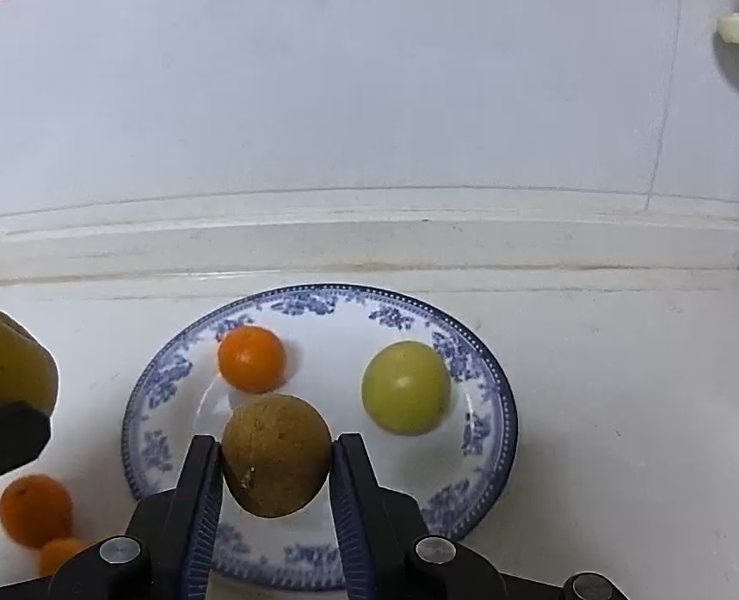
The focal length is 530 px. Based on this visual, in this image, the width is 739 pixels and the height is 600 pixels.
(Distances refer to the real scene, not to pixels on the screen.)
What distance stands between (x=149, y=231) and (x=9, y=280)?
157 mm

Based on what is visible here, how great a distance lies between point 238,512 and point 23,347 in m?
0.150

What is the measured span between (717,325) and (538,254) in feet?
0.540

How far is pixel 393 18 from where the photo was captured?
1.008 feet

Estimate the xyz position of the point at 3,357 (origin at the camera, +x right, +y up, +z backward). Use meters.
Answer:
(-0.094, -0.015, -0.113)

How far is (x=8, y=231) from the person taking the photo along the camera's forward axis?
380 millimetres

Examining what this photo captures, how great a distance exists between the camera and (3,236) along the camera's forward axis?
1.238 ft

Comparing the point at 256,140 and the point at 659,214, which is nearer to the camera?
the point at 256,140

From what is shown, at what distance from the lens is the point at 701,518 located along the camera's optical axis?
0.233 m

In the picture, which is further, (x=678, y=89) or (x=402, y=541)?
(x=678, y=89)

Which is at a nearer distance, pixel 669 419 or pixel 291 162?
pixel 669 419

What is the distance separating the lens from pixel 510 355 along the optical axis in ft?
1.099

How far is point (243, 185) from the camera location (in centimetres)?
37.5

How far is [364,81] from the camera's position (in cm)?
33.3

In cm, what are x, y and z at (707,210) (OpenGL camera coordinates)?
(30.6, 7.9, -39.9)

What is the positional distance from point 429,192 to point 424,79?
3.39 inches

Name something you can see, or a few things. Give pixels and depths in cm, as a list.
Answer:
- white tabletop (655, 491): 25.0 cm

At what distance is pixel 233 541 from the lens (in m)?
0.219
